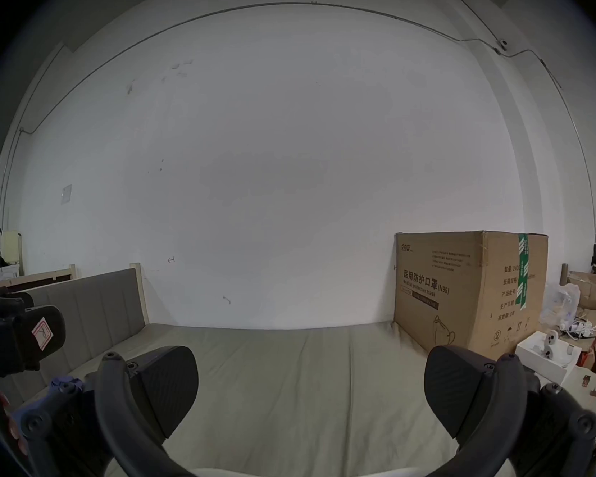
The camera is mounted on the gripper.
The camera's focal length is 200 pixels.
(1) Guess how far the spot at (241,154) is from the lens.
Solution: 1027 mm
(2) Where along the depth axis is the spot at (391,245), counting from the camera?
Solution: 1028 mm
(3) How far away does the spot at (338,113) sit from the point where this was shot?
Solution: 1026 mm
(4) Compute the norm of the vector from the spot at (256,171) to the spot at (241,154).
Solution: 136 mm
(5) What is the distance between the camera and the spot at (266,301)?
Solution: 1023 mm
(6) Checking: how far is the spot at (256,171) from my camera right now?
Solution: 1027 mm
